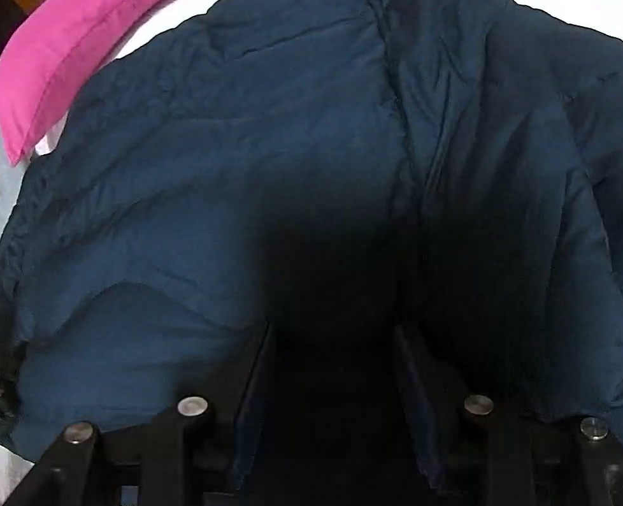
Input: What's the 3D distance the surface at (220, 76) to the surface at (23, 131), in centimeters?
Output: about 42.2 cm
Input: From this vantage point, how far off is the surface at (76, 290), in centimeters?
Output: about 16.0 cm
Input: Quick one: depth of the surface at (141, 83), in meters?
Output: about 0.210 m
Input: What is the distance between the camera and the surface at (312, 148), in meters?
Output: about 0.136 m
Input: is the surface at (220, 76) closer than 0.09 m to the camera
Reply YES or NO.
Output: NO
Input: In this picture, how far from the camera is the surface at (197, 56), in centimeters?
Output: about 20.0 cm
